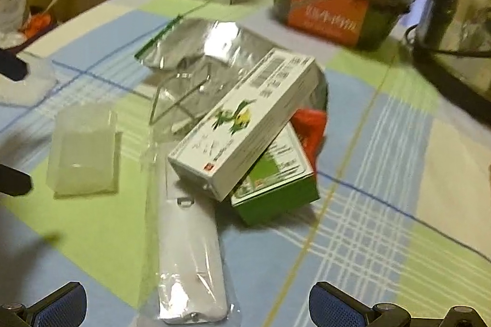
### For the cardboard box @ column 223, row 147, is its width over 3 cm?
yes

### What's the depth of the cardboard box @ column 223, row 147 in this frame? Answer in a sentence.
As far as I can tell, the cardboard box @ column 223, row 147 is 21.0 cm from the camera.

